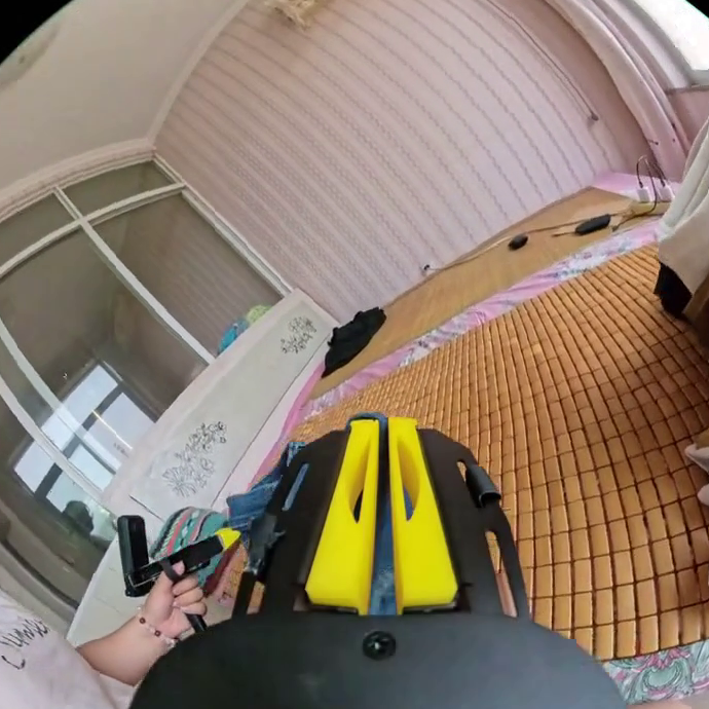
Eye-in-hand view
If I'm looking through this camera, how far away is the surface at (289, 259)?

Maybe 214.7 cm.

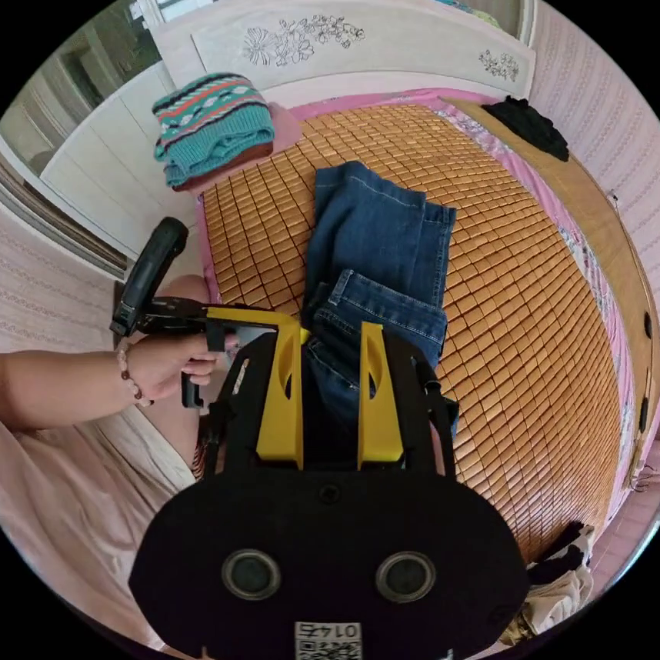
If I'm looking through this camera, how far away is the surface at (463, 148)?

Maybe 42.6 cm.

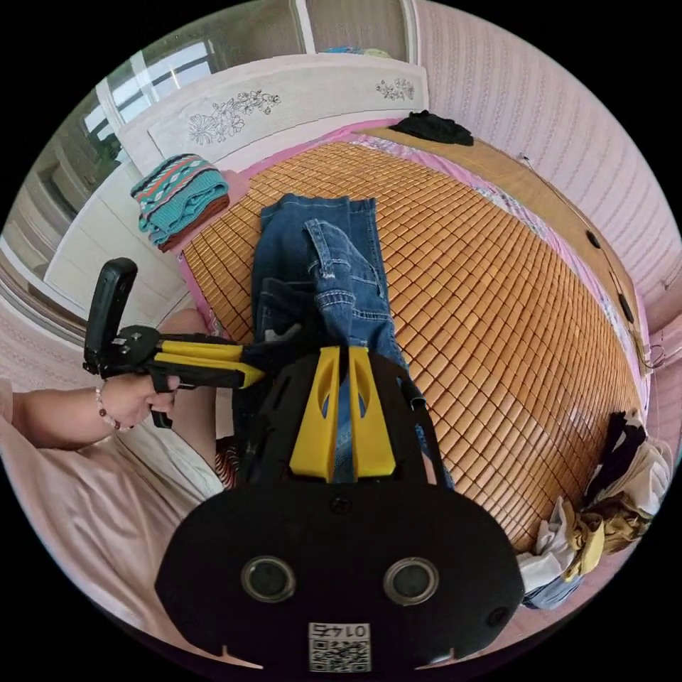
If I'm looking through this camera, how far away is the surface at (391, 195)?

Maybe 44.6 cm.

